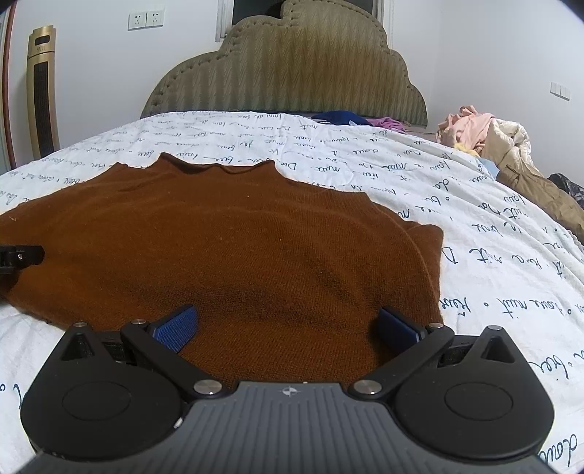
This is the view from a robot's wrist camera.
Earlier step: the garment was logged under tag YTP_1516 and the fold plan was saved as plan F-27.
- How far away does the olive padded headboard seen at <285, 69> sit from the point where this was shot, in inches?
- 48 inches
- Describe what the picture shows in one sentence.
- A black gripper is over a piece of brown cloth spread on a bed with a patterned white sheet, with a padded headboard and a pile of fabrics in the background.
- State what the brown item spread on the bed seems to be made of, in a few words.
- Soft fabric.
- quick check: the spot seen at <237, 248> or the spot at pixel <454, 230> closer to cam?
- the spot seen at <237, 248>
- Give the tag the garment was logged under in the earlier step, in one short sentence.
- The garment was logged under tag YTP_1516.
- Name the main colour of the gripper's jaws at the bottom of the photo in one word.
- Black
